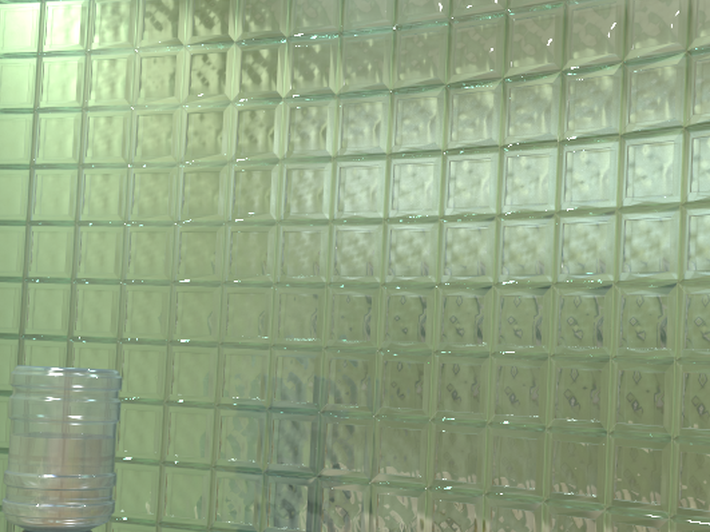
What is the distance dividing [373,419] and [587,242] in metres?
0.87

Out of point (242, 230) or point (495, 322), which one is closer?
point (495, 322)

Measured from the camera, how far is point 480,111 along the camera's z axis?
137 inches

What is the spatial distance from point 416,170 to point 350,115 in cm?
31

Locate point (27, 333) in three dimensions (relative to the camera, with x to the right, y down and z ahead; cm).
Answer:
(-114, 24, 421)

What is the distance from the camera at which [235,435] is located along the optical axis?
3836mm

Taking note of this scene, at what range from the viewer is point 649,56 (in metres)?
3.12

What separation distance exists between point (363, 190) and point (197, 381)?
2.79 feet

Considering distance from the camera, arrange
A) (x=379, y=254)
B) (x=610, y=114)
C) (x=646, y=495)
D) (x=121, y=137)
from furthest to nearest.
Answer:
(x=121, y=137) > (x=379, y=254) > (x=610, y=114) > (x=646, y=495)

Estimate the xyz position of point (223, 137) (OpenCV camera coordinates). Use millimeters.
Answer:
(-429, -423, 3966)

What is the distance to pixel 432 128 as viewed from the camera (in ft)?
11.7

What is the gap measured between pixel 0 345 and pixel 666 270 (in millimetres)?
2396

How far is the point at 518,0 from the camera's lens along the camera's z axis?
3435 mm

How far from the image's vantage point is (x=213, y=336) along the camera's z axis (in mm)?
3909

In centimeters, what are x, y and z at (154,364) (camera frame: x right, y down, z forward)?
(-67, 33, 400)

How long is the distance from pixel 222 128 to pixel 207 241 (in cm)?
37

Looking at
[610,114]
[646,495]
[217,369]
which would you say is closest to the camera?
[646,495]

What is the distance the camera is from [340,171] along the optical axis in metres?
3.74

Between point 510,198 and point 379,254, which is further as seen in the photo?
point 379,254

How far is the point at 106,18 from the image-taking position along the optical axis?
13.8 feet

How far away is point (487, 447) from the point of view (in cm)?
334

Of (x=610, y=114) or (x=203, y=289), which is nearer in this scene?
(x=610, y=114)

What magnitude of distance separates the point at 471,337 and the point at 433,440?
0.32 m
